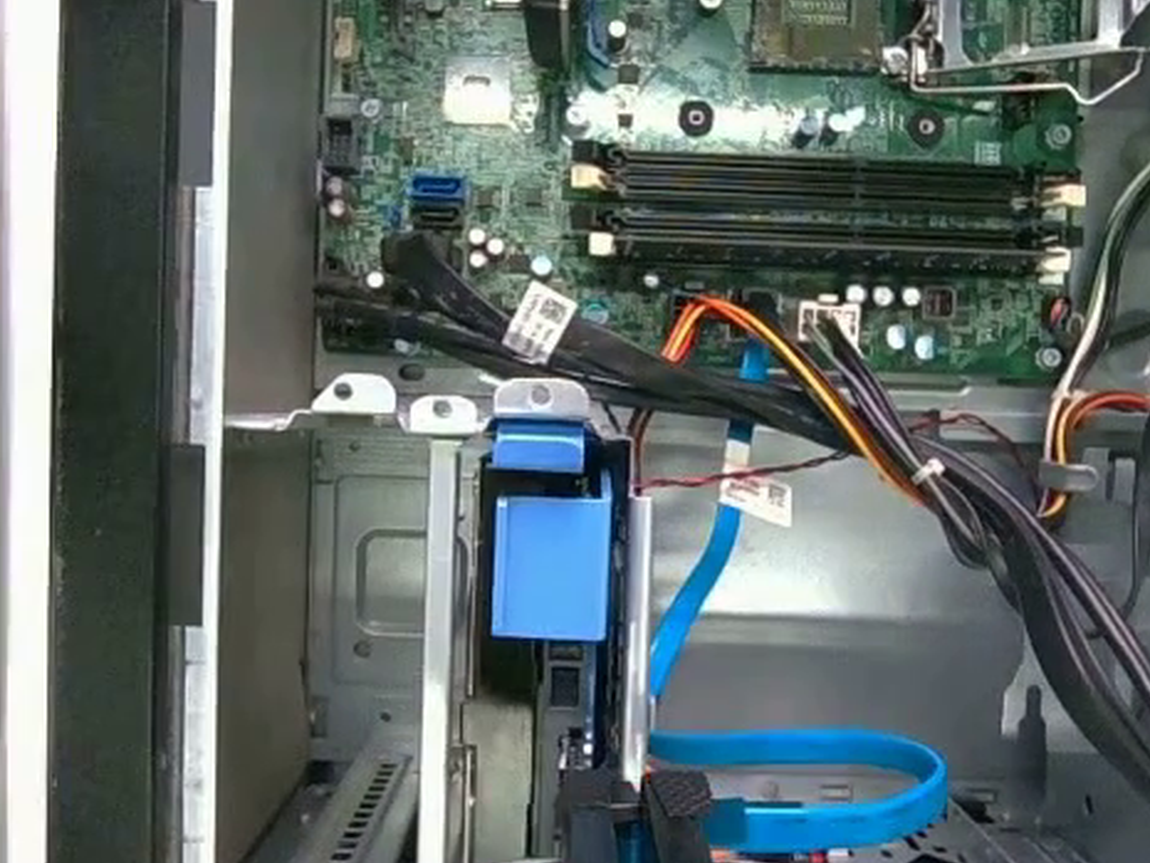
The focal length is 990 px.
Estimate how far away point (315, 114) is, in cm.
30.8
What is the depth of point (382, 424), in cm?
18.5
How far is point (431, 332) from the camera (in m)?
0.267
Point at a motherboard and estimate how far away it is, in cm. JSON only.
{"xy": [651, 68], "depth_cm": 32.0}
